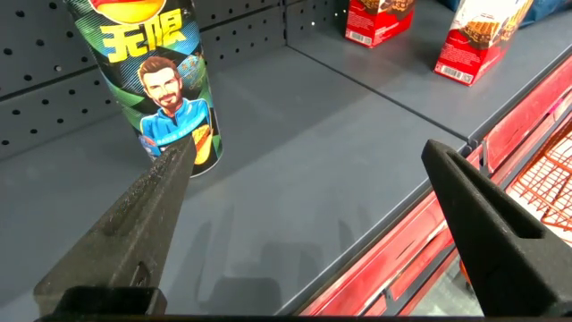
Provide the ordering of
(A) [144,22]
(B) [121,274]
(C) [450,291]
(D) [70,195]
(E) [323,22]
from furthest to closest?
(C) [450,291] > (E) [323,22] > (D) [70,195] > (A) [144,22] > (B) [121,274]

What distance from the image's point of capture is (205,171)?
29.3cm

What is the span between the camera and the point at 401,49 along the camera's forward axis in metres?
0.44

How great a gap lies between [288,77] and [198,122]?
0.18m

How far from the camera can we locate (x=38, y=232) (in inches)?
10.25

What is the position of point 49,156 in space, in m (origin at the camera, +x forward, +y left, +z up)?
(0.322, 0.263, 0.009)

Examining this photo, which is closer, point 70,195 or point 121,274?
point 121,274

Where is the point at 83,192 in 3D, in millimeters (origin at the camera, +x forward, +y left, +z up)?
(288, 201, -28)

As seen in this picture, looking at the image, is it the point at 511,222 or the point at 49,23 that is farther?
the point at 49,23

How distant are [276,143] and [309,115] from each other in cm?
5.9

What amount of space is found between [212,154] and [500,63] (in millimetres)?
411

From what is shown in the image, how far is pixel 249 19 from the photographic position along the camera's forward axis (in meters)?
0.43

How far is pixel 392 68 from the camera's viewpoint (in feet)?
1.33

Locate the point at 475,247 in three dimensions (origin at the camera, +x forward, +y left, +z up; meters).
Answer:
(0.088, -0.058, -0.025)

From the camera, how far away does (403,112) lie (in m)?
0.34

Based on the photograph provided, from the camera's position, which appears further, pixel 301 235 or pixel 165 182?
pixel 301 235

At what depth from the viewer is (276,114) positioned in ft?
1.14

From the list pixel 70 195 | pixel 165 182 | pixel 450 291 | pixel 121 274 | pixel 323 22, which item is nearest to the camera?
pixel 121 274

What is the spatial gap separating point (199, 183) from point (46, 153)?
0.19 meters

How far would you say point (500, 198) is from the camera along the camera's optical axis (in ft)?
0.29

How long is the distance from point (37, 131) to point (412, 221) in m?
0.42

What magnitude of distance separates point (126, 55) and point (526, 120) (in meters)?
0.42

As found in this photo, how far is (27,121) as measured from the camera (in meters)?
0.33
